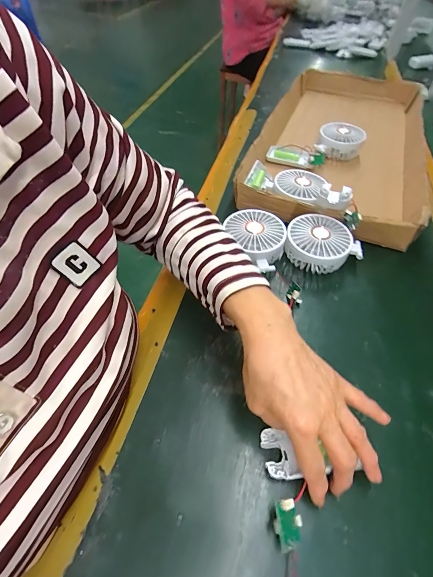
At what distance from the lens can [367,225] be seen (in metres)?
0.417

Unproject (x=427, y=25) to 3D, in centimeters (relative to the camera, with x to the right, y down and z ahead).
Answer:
(91.0, -113.3, 122.5)

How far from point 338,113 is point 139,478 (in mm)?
879

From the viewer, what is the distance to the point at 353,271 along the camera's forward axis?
0.420 m

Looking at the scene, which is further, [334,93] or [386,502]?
[334,93]

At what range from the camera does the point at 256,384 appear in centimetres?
23.8

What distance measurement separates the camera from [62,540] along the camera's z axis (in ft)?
0.807

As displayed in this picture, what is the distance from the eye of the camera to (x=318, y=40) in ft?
3.668

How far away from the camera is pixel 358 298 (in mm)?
392

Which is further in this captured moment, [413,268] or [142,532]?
[413,268]

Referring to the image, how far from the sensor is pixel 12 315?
0.166 m

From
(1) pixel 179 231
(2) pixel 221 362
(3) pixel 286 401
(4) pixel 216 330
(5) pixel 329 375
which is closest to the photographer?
(3) pixel 286 401

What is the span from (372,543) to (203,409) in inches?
6.79

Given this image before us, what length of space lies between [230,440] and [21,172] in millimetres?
271

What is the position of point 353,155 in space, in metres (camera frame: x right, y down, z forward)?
(0.289, -0.278, 0.612)

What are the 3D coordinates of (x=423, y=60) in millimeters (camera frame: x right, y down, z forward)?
(698, -767, 961)

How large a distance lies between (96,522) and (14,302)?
20.2 cm

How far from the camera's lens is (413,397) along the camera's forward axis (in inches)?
12.19

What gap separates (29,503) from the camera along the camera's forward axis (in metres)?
0.188

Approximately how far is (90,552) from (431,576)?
262mm

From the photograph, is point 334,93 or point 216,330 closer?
point 216,330

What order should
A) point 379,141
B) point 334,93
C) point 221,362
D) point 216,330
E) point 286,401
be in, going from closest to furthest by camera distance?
point 286,401, point 221,362, point 216,330, point 379,141, point 334,93

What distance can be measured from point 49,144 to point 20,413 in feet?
0.521
